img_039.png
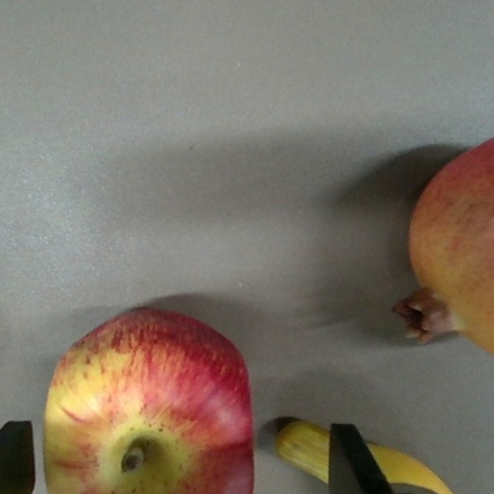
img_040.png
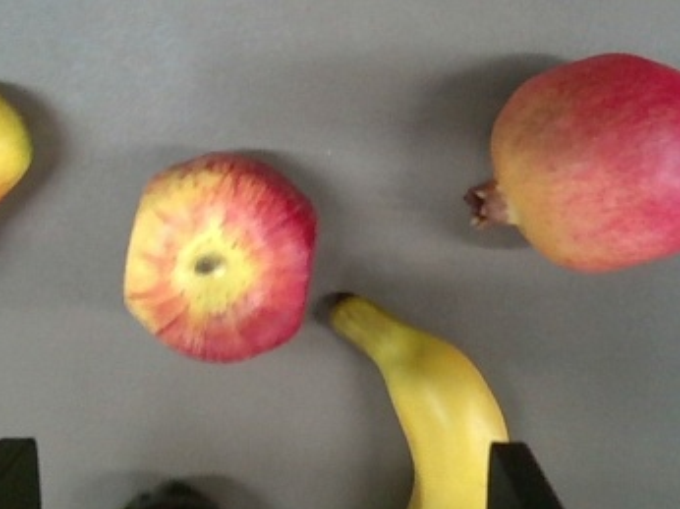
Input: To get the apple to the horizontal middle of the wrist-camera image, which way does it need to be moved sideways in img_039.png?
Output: right
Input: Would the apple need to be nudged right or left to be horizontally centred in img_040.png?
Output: right
